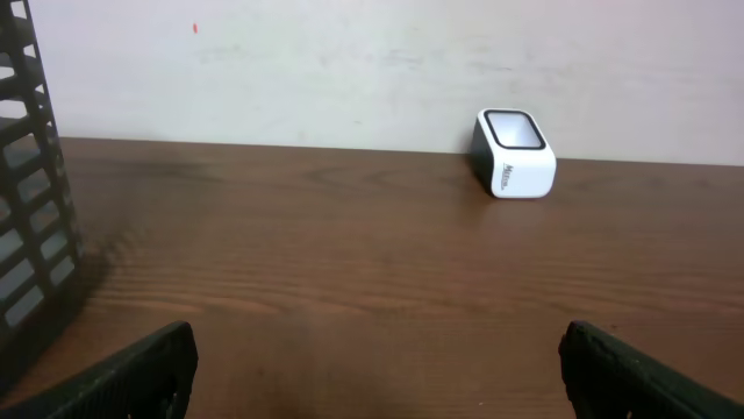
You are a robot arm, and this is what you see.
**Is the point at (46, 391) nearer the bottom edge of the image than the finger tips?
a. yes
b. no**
a. yes

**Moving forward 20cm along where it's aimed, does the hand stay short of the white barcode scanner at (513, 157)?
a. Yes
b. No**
a. Yes

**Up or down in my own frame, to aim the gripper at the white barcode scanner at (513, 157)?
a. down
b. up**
a. down

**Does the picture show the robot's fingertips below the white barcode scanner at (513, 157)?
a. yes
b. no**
a. yes

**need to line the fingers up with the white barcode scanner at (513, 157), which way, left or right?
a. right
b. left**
a. right

